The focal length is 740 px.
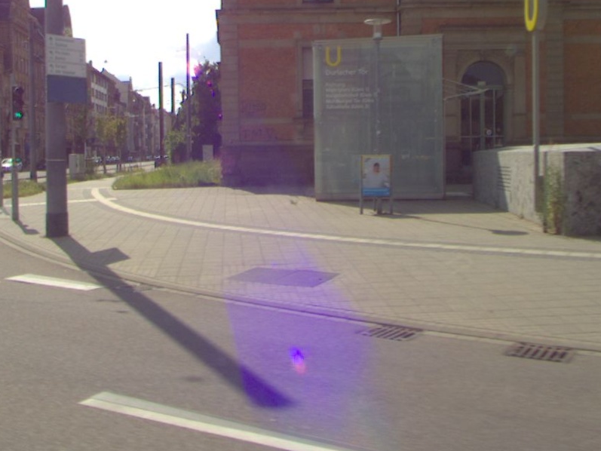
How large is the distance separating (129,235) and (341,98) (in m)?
8.22

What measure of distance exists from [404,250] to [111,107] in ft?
157

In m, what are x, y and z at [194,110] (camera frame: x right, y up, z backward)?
(-10.74, 11.17, -73.82)

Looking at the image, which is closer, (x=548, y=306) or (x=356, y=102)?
(x=548, y=306)

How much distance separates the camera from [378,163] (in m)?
16.5

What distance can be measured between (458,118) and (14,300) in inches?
901

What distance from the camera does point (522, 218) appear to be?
49.5ft

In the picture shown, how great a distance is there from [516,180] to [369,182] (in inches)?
120

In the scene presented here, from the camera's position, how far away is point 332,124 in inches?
788

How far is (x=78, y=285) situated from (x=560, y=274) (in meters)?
5.98

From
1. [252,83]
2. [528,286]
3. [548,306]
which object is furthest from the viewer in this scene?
[252,83]

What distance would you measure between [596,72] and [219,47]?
1468 cm

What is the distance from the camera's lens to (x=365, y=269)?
33.0 ft

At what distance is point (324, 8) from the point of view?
2832 cm

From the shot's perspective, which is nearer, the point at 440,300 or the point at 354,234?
the point at 440,300

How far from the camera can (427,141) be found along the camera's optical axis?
20.2 metres

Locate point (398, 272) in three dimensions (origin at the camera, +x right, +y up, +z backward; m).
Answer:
(1.24, -0.57, -9.82)

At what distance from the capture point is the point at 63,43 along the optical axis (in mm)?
13808

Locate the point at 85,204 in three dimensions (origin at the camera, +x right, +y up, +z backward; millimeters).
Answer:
(-6295, 571, -21211)

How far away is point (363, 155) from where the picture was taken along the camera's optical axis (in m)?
16.5

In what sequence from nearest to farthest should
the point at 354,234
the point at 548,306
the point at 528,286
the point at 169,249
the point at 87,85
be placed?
1. the point at 548,306
2. the point at 528,286
3. the point at 169,249
4. the point at 354,234
5. the point at 87,85

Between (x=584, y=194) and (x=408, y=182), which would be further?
(x=408, y=182)

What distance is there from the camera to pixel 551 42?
28548 mm
